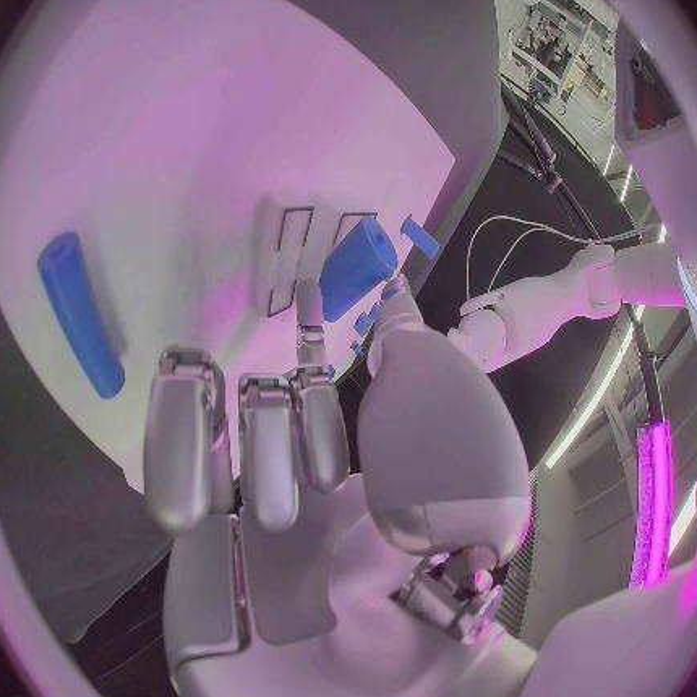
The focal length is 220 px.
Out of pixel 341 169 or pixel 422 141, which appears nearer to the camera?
pixel 341 169

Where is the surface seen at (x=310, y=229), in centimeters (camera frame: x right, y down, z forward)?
(-2.0, -5.1, 10.8)

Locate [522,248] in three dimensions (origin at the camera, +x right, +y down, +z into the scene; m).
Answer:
(0.527, -0.243, 0.505)

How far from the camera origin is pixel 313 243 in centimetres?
11.8

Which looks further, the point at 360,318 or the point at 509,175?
the point at 509,175

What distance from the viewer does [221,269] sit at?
0.294 feet

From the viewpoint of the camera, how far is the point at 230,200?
73mm

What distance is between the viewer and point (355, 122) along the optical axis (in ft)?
0.311

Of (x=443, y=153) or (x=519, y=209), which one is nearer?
(x=443, y=153)

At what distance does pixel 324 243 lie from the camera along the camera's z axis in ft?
0.412

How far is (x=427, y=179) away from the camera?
20.7cm

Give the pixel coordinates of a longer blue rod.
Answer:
(78, 313)

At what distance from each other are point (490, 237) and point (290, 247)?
2.259 ft

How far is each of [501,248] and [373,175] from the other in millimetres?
624

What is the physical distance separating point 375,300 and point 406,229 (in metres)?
0.105

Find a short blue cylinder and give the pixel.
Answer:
(359, 263)

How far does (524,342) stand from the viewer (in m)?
0.301

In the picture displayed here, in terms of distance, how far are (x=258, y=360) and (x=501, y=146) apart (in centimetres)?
78.7

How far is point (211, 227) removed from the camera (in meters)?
0.073
